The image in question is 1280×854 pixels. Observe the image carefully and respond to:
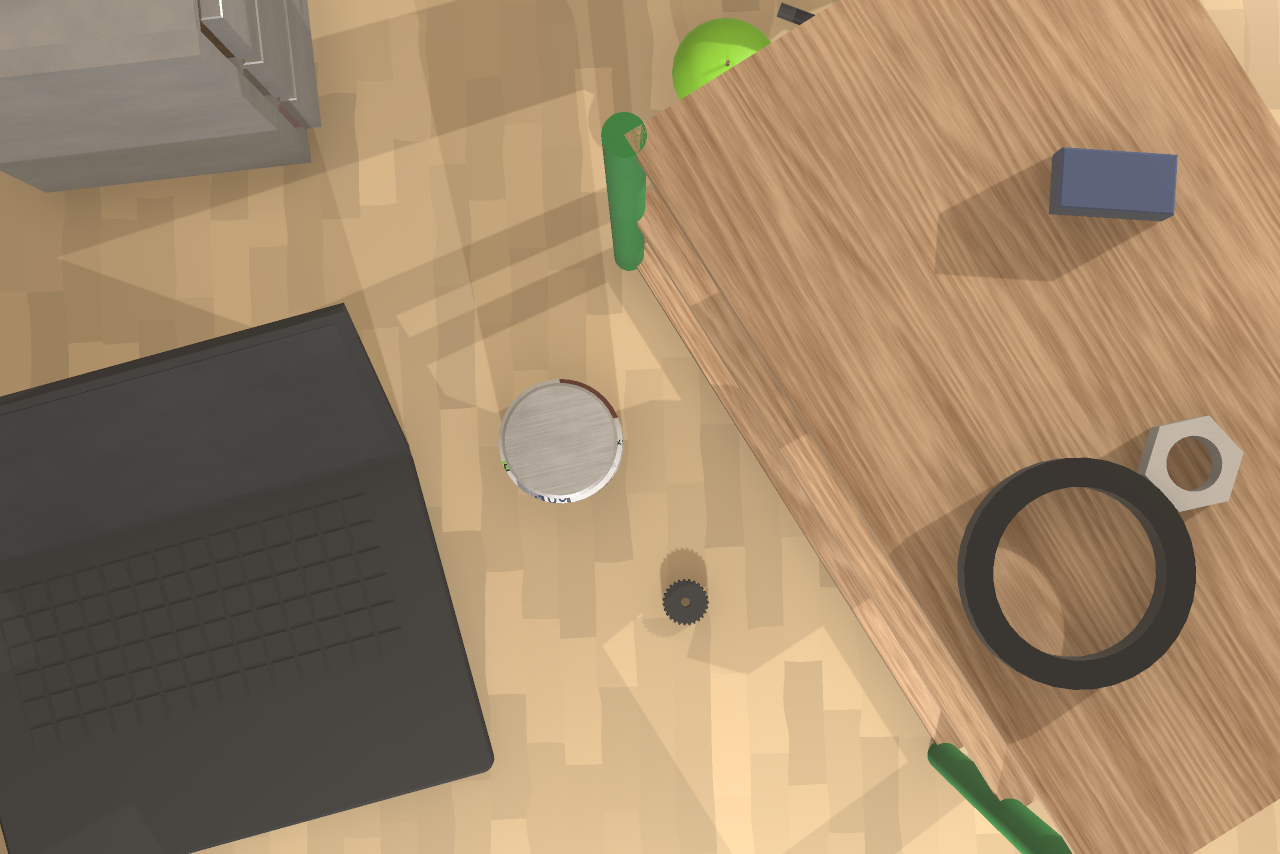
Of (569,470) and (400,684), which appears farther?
(400,684)

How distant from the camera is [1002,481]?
1146mm

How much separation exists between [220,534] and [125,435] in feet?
0.47

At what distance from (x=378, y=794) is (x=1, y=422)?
373 mm

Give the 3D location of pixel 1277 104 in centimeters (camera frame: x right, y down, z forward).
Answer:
(44.2, -22.3, 178.2)

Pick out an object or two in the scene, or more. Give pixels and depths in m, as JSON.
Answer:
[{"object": "nut", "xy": [1217, 449], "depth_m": 1.131}, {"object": "gear", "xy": [685, 611], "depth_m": 1.762}]

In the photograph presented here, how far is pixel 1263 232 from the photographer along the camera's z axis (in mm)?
1152

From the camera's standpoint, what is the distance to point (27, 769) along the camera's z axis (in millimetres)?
1760

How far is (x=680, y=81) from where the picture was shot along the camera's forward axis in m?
1.73

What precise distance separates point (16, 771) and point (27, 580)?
0.429ft

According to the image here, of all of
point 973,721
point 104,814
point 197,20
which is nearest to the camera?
point 197,20

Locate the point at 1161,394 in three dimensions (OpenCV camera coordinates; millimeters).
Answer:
(233, -15, 1150)

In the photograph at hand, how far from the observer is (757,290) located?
1.15 meters

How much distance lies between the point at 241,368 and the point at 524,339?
24.2 centimetres

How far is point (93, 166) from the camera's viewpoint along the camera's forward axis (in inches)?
66.18

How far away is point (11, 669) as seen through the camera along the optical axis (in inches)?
69.36

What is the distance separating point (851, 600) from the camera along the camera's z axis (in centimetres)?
175.7
